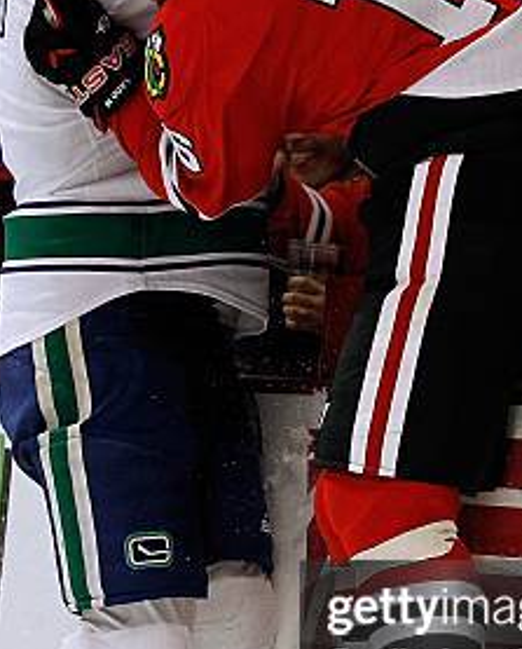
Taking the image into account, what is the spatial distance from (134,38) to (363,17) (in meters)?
0.51

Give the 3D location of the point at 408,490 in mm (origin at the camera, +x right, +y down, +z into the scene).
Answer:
(155, 175, 5255)

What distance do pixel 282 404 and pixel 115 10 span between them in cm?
61

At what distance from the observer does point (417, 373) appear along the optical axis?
524 centimetres

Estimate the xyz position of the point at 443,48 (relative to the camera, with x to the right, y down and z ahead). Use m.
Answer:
(0.19, -0.29, 5.32)

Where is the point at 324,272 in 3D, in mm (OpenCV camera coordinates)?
(79, -64, 6251)

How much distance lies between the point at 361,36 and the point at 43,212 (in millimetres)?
850

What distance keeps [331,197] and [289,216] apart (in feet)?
0.47

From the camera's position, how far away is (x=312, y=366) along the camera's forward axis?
6.25m

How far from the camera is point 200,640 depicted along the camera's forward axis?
6.05 m

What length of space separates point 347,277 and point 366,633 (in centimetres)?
78

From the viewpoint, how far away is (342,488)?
5.35 m

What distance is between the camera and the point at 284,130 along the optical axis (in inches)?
212

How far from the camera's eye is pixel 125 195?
597cm

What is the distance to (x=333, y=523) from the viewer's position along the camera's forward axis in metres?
5.37

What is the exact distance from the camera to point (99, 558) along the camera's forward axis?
579 cm

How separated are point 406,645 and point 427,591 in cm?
8

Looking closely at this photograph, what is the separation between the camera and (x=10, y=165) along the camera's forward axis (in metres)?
6.10
